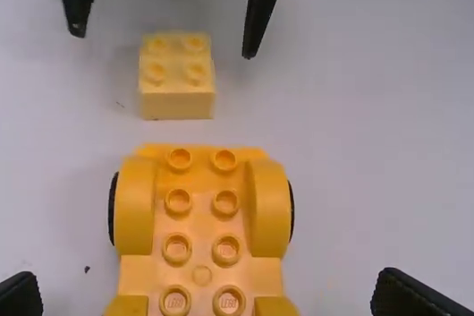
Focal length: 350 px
Measured across, the pale block comes to 3.2 centimetres.
